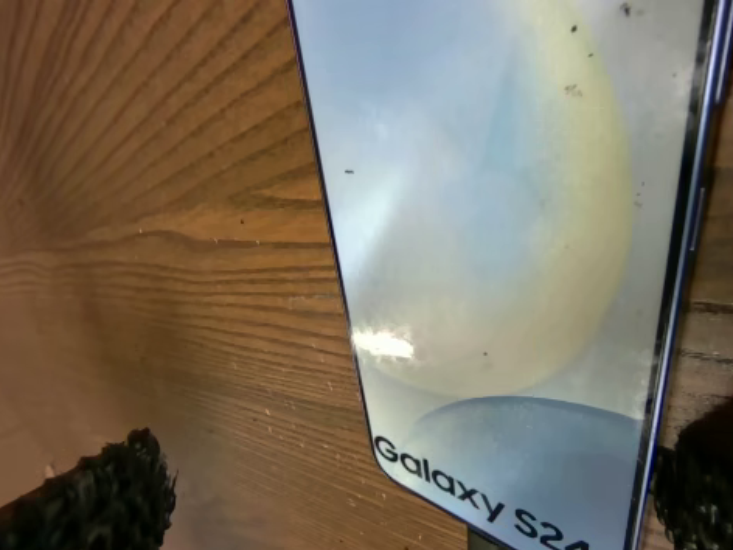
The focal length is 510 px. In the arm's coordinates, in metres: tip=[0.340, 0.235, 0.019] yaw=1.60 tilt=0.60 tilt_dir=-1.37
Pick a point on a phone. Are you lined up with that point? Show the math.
Phone: pixel (511, 114)
Where the gripper would land, going straight down: (479, 401)
Offset right in the picture: about 0.002 m
Offset up in the picture: about 0.060 m
Picture right, in the arm's axes = (cos(yaw), sin(yaw)) = (cos(1.60), sin(1.60)) = (-0.029, 1.000)
Picture up, in the arm's axes = (-sin(yaw), cos(yaw)) = (-1.000, -0.029)
Move = offset right * picture right + offset up * picture up = 0.002 * (-0.029, 1.000) + 0.060 * (-1.000, -0.029) = (-0.060, 0.000) m
New position = tip + move = (0.340, 0.235) + (-0.060, 0.000) = (0.280, 0.235) m
Length of the move = sqrt((-0.060)^2 + 0.000^2) = 0.060 m
Lined up (within 0.02 m)? 0.060 >= 0.02, so no
